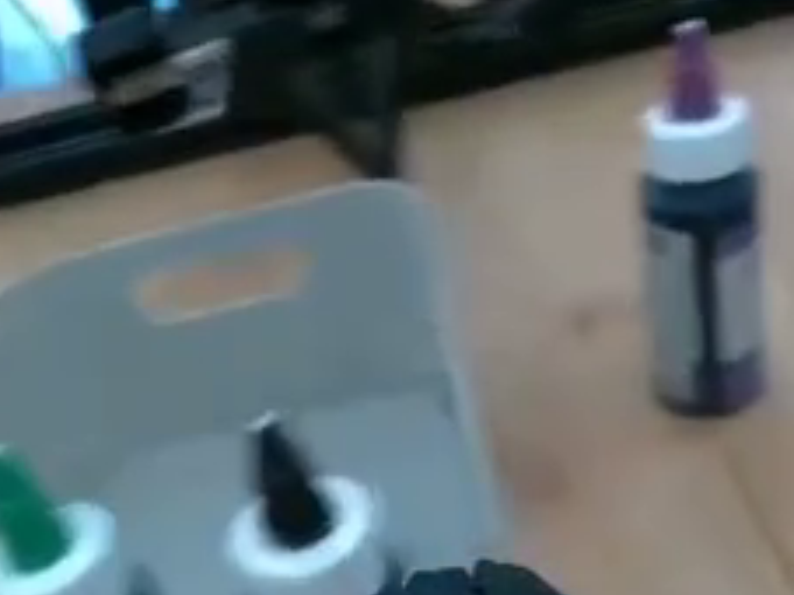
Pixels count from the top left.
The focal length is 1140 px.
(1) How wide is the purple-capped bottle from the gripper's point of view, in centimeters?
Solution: 3.1 centimetres
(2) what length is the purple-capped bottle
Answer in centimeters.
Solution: 11.7 centimetres
